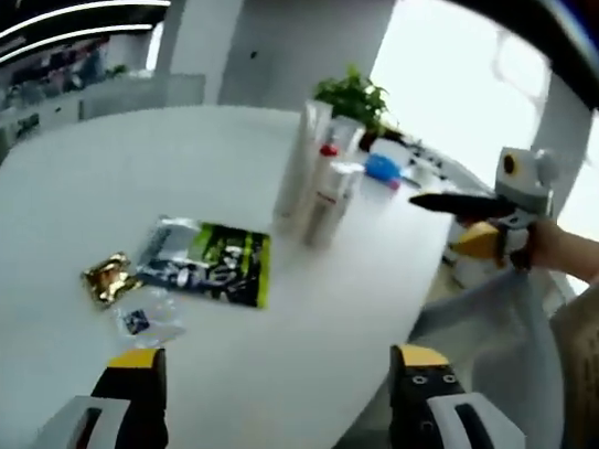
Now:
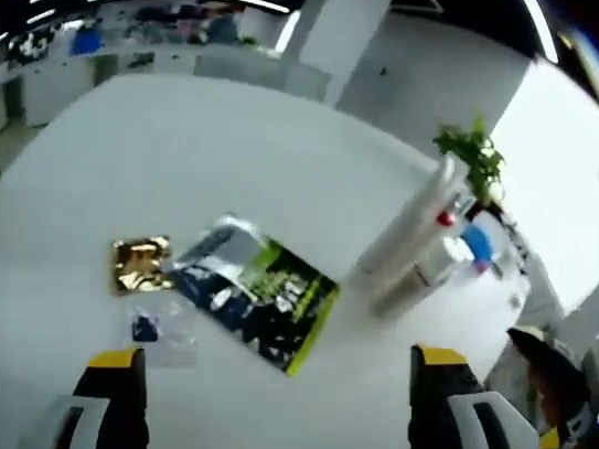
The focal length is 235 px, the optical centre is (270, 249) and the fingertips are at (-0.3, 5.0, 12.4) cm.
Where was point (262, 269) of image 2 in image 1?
[204, 245]
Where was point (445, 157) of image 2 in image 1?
[308, 105]
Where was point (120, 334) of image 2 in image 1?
[118, 337]
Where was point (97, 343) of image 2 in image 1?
[102, 353]
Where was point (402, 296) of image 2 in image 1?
[318, 220]
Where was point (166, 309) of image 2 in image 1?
[145, 302]
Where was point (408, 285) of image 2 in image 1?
[320, 209]
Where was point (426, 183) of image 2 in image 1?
[297, 130]
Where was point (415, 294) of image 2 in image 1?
[328, 213]
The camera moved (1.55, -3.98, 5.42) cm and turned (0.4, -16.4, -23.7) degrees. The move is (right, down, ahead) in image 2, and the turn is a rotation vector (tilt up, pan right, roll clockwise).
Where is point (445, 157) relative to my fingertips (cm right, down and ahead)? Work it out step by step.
Same point in image 1: (308, 105)
Lens distortion: large, but it has little effect on this depth
With the camera's turn undone = (308, 105) rotated by (-0.4, 16.4, 23.7) degrees = (445, 134)
Disparity in y = 134 - 157 = -23 px
Pixels from centre = 134 - 249 = -115 px
Depth = (focal length × move down - pixels from centre × move ahead) / disparity = (235 × (-3.98) - (-115) × 5.42) / (-23) = (-935.3 - (-623.3)) / (-23) = -312 / (-23) = 13.6 cm
Right of the camera ≈ 13.8 cm
Down from the camera ≈ -7.3 cm
From the fingertips = (right, down, depth) - fingertips = (13.8, -7.3, 13.6) - (-0.3, 5.0, 12.4) = (14.1, -12.3, 1.2) cm
Between the fingers? no
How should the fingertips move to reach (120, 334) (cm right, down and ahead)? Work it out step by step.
Same point in image 1: (118, 337)
Lens distortion: too large to triangulate
Depth ≈ 15.5 cm
Right of the camera ≈ -12.3 cm
Down from the camera ≈ 7.0 cm
From the fingertips = (right, down, depth) - fingertips = (-12.3, 7.0, 15.5) - (-0.3, 5.0, 12.4) = (-12.0, 2.0, 3.1) cm
Between the fingers? no
